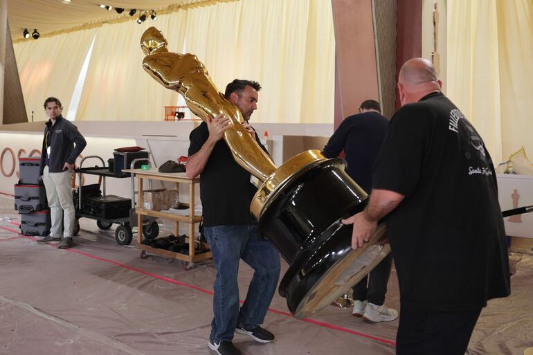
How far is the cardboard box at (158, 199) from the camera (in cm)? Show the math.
Edges: (143, 200), (178, 198)
Physical span ≈ 34.5 cm
Span in the image = √((178 - 143)² + (200 - 198)²) = 35 px
Focal length ≈ 500 px
Depth = focal length · physical span / span in the image = 500 · 34.5 / 35 = 492.9 cm
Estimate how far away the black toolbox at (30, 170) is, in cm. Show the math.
Edges: (29, 157), (29, 184)
Physical span ≈ 31.4 cm
Span in the image = 184 - 157 = 27 px
Depth = focal length · physical span / span in the image = 500 · 31.4 / 27 = 581.5 cm
